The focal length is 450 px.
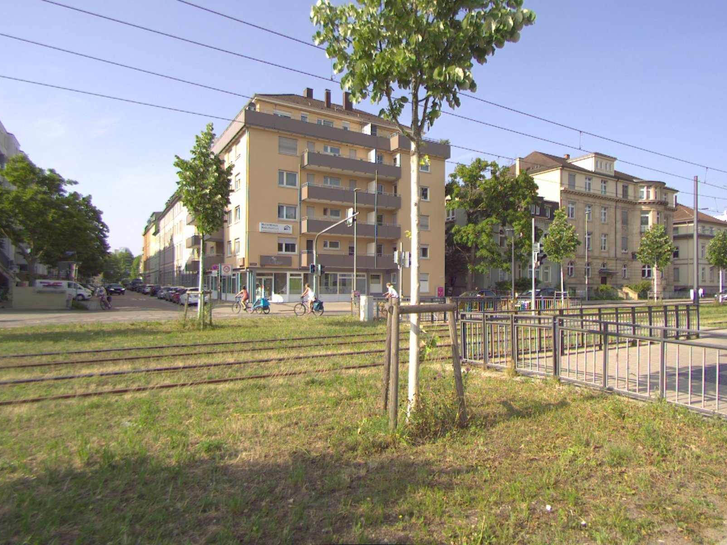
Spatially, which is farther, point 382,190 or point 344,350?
point 382,190

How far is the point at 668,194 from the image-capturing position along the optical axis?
70.5 meters

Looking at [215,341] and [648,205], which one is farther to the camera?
[648,205]

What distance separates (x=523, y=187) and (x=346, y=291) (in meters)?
19.5

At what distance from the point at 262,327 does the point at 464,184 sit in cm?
3320

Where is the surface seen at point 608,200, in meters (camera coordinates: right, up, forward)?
(34.30, 9.78, 62.35)

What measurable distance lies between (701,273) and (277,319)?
280ft

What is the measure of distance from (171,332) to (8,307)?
2127cm

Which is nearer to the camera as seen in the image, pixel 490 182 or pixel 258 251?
pixel 258 251

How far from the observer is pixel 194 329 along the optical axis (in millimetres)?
13516

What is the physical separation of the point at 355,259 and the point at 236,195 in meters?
11.6

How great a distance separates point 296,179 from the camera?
39.0m

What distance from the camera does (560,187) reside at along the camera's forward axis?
187 ft

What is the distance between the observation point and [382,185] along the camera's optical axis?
4344cm

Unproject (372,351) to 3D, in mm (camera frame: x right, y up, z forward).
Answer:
(203, -1686, 9903)

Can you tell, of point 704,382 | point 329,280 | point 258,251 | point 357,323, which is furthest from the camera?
point 329,280

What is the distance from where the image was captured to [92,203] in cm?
6432

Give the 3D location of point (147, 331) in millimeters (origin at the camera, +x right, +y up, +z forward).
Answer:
(-6144, -1614, 12803)

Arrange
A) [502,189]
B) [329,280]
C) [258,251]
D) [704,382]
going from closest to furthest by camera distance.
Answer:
1. [704,382]
2. [258,251]
3. [329,280]
4. [502,189]

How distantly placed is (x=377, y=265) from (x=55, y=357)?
35.0 m

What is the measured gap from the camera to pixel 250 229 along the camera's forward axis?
1454 inches

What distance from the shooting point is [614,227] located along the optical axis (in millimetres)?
63070

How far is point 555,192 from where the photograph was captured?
187 feet
